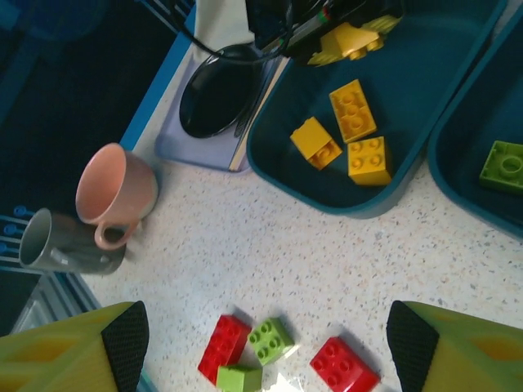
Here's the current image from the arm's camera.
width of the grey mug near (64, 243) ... 7 cm
